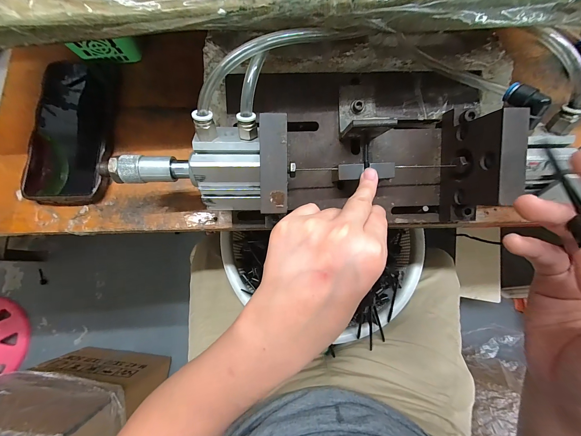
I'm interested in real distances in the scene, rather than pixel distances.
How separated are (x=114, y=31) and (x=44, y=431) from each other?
661mm

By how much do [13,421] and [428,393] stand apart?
70.6 cm

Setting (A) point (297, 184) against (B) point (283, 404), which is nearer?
(A) point (297, 184)

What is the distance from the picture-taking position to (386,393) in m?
0.348

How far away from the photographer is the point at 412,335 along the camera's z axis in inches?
15.49

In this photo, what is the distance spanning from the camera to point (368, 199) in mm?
184

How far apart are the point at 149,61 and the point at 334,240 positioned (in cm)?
32.8

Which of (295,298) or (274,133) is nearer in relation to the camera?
(295,298)

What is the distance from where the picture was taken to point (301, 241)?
0.151m

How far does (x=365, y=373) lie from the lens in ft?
1.193

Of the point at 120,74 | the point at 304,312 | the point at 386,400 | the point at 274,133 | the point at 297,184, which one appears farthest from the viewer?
the point at 386,400

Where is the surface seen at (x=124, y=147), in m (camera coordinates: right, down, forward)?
(-0.187, -0.079, 0.285)

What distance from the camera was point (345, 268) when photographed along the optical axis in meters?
0.141

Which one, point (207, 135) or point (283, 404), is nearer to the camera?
point (207, 135)

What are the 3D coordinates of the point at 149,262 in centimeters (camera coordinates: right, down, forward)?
(-54.8, 17.3, 97.8)

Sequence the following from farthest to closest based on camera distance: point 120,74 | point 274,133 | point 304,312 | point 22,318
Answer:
point 22,318, point 120,74, point 274,133, point 304,312

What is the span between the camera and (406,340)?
0.391 metres

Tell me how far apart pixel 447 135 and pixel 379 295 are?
273 millimetres

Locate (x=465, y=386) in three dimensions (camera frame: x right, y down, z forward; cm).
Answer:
(26.0, 25.1, 37.5)

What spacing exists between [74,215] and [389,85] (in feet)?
1.147

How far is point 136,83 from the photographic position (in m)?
0.303

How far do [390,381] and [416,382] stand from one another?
35 millimetres

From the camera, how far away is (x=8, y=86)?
0.971 feet
